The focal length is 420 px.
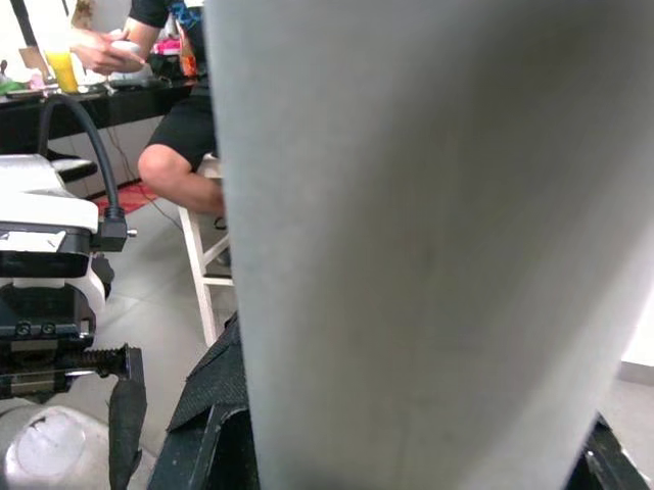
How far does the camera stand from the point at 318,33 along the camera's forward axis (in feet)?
0.13

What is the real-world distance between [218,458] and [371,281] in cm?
3.6

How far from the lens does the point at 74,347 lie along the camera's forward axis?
0.706 feet

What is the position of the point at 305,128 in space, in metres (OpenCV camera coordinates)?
(-0.002, -0.012, 0.043)

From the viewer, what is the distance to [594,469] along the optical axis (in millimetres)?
60

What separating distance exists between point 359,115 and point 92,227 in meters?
0.18

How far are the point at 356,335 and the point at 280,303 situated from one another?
1.0cm

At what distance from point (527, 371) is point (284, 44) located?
0.151 feet

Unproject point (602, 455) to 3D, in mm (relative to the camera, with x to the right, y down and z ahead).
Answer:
(41, 32, 61)

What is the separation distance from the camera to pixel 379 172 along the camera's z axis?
0.138 feet

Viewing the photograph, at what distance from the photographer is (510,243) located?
0.04 m

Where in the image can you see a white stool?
[203,265]

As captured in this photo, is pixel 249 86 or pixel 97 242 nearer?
pixel 249 86

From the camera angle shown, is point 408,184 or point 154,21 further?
point 154,21

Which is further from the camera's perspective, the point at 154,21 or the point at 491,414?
the point at 154,21

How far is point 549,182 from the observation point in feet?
0.13

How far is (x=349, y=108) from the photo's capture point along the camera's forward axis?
41mm

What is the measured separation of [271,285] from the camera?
2.01 inches

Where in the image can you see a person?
(179, 133)
